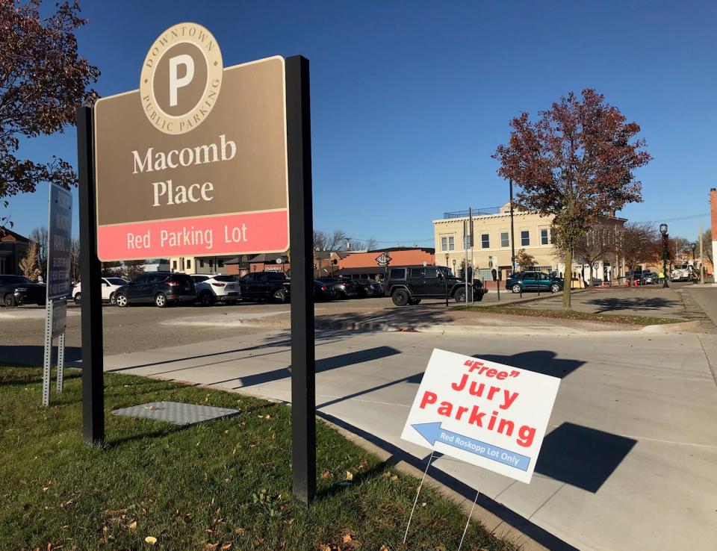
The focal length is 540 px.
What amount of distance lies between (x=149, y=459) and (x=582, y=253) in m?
51.9

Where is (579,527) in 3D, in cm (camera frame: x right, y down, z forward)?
(139, 159, 341)

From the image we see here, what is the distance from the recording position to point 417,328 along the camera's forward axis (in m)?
14.1

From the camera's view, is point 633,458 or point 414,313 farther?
point 414,313

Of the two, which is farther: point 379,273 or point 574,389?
point 379,273

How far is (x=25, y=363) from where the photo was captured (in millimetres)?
8977

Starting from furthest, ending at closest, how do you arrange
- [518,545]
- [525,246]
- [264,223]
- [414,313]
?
1. [525,246]
2. [414,313]
3. [264,223]
4. [518,545]

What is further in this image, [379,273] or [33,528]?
[379,273]

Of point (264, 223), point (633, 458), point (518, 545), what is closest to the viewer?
point (518, 545)

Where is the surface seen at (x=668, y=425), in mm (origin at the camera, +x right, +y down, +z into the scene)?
(3141, 1516, 5477)

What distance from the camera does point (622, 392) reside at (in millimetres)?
6875

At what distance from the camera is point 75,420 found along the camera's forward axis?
5234mm

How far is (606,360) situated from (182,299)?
19.7 metres

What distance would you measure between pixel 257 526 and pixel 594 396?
5.00 meters

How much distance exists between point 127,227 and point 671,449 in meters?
5.08

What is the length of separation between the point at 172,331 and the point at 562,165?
12208 mm

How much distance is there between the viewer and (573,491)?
13.0ft

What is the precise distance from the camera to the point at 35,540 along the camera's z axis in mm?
2926

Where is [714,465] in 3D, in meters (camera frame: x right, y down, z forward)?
(2.92, 1.56, 4.44)

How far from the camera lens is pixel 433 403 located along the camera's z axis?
3.30 metres

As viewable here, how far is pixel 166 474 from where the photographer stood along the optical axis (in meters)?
3.80

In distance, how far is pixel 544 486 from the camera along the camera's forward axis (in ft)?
13.3

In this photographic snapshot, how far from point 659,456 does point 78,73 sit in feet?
27.1
